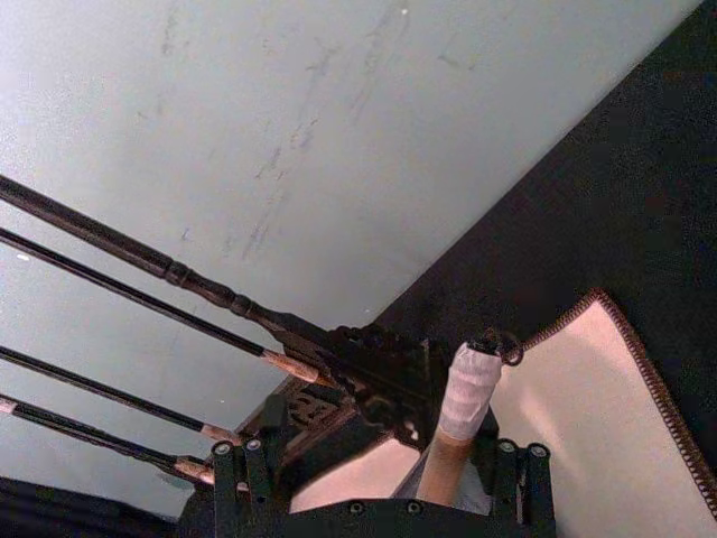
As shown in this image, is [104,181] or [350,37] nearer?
[350,37]

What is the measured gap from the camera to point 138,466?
82.2 cm

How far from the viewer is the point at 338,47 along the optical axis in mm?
315

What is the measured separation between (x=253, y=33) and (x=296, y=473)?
0.42 meters

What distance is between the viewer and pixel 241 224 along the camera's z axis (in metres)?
0.43

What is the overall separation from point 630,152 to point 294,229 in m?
0.28

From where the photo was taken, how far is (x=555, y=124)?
13.40 inches

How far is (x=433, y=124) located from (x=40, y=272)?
45.3 cm

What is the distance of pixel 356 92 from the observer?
335 mm

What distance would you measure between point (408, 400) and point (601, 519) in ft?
0.41

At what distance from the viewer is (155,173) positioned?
394mm

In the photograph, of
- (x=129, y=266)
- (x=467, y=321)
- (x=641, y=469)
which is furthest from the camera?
(x=129, y=266)

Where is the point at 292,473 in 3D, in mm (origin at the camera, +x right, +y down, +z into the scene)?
(-69, 223, 480)

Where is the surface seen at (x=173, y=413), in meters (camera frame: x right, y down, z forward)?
(-0.140, 0.110, 0.336)

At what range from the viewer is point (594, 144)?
306 mm

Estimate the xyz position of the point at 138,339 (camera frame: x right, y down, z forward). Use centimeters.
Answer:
(-27.7, 8.9, 55.9)

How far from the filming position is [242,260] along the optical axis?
0.46 m

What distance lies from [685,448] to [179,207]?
0.41m

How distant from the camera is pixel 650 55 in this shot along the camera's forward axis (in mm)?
296

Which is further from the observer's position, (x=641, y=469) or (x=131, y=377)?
(x=131, y=377)

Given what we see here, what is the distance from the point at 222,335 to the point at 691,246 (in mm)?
252

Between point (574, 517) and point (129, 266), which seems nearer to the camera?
point (574, 517)

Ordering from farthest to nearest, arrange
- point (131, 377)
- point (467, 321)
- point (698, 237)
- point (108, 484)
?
point (108, 484), point (131, 377), point (467, 321), point (698, 237)
